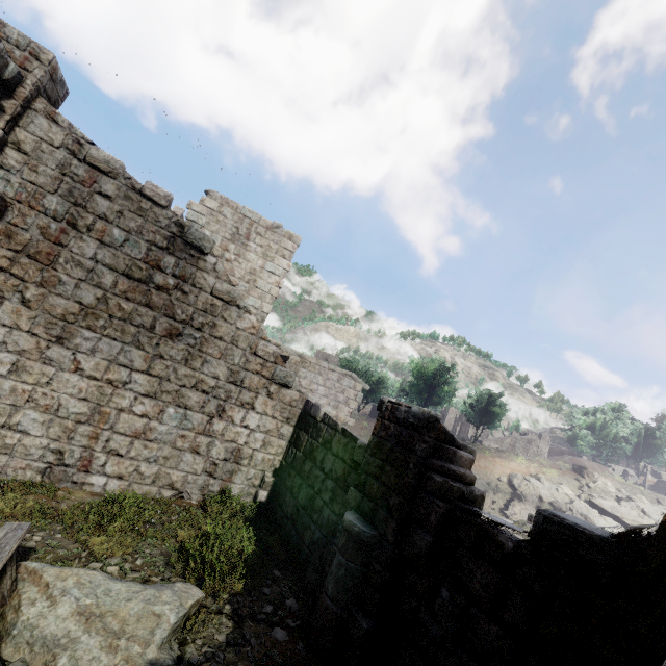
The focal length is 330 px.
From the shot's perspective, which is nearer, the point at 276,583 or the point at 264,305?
the point at 276,583

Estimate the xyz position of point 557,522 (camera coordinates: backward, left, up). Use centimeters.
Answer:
(-360, -242, -205)

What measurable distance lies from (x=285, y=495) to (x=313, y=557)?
210 centimetres

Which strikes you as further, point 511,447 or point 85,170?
point 511,447

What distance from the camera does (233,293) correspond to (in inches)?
348

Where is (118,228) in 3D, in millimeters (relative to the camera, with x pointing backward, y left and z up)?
(-7641, 4931, 2400)

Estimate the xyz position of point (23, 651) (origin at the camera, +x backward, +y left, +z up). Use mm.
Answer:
(-3541, 3292, -3392)

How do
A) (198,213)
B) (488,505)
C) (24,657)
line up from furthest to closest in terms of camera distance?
(488,505) > (198,213) > (24,657)

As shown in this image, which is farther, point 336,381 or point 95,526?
point 336,381

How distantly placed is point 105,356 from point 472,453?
7.88 m

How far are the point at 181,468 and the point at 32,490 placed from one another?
9.05 feet

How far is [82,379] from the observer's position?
728cm

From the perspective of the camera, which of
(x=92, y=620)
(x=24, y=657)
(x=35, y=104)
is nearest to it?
(x=24, y=657)

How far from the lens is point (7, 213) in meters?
6.74

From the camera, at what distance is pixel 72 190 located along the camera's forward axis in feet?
23.8

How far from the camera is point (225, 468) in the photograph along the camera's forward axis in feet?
28.8

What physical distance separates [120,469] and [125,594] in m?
3.99

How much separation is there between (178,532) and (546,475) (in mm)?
54256

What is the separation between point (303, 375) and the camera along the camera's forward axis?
1550cm

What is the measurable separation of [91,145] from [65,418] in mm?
6052

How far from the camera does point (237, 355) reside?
8.94 meters

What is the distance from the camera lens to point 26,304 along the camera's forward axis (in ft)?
22.5

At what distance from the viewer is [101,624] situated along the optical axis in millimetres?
3936
